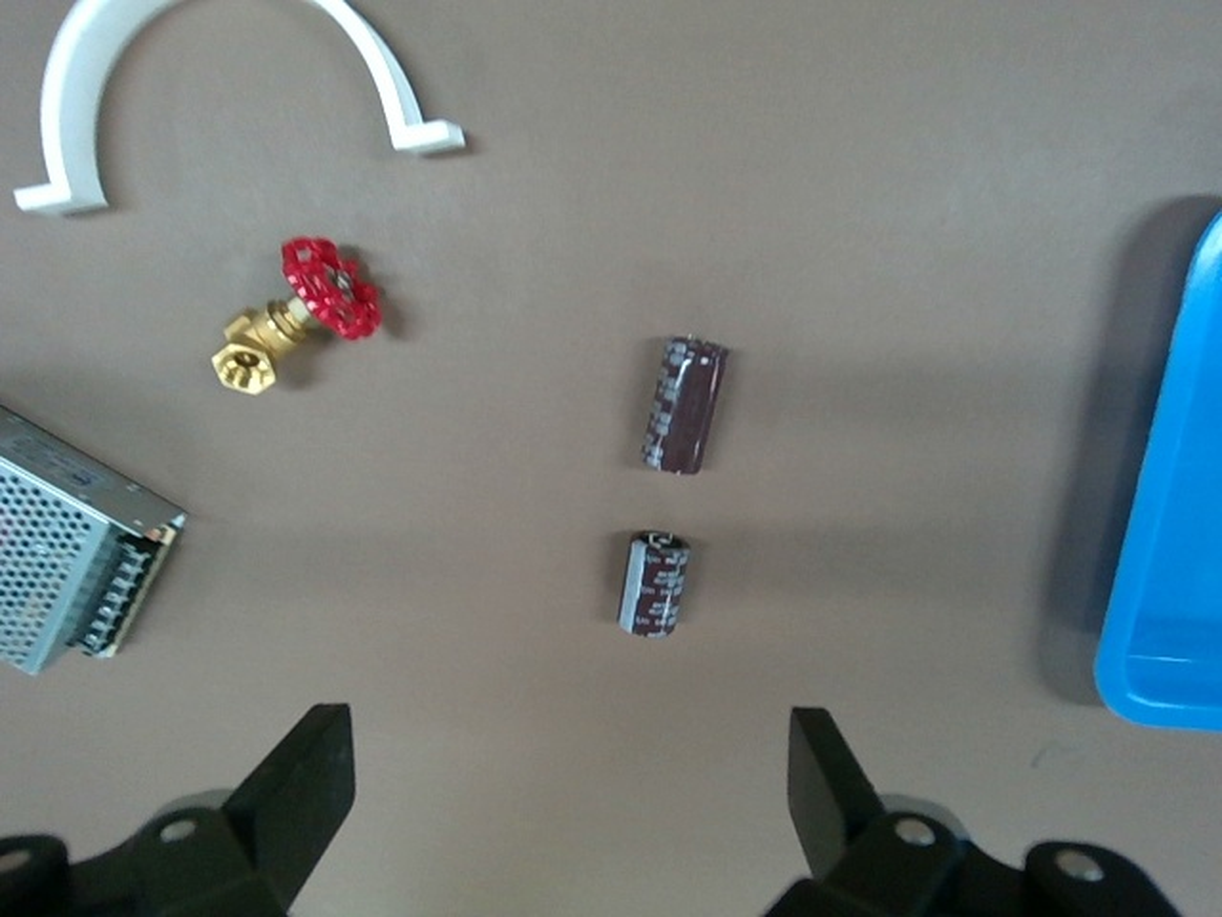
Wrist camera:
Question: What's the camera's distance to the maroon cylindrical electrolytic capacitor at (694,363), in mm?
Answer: Around 335mm.

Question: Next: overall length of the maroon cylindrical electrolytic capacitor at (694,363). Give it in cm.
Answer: Estimated 6cm.

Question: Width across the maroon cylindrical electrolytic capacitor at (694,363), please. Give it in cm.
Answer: Approximately 3cm.

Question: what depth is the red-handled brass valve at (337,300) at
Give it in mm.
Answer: Close to 318mm.

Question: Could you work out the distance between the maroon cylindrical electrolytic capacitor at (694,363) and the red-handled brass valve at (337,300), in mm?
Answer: Around 159mm.

